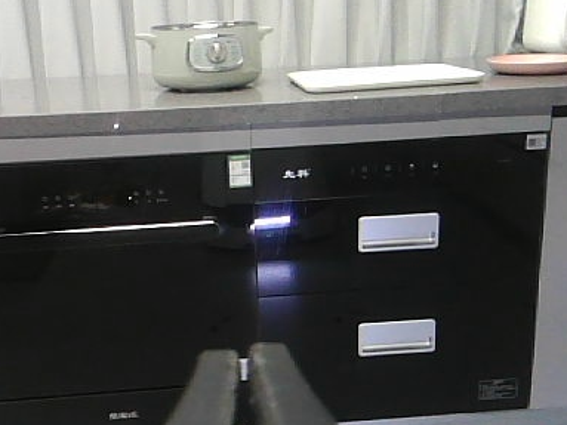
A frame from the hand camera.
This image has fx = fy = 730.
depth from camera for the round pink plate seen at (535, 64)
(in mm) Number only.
1583
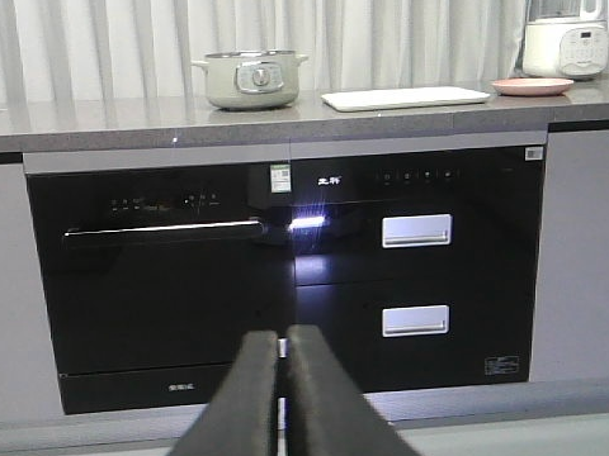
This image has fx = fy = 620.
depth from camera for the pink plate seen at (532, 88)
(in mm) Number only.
1561
